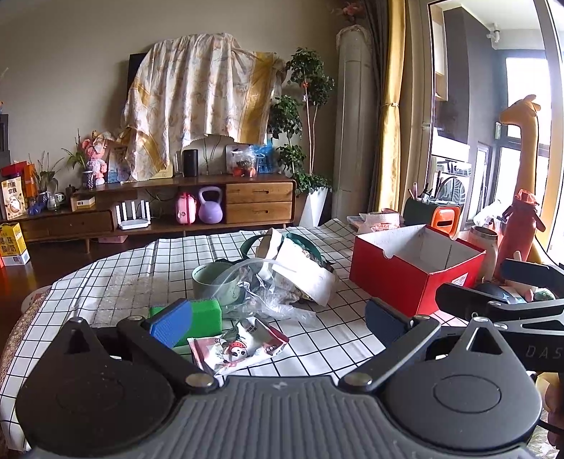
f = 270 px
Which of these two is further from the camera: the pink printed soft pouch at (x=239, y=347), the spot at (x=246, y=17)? the spot at (x=246, y=17)
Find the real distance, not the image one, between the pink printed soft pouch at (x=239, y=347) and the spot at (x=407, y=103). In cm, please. roughly 235.9 cm
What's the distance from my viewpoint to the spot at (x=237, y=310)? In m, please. roughly 0.430 m
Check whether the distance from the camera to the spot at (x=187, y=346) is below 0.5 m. yes
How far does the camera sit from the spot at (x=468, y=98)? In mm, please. roughly 2294 mm
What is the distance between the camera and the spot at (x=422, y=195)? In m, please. roughly 0.861 m
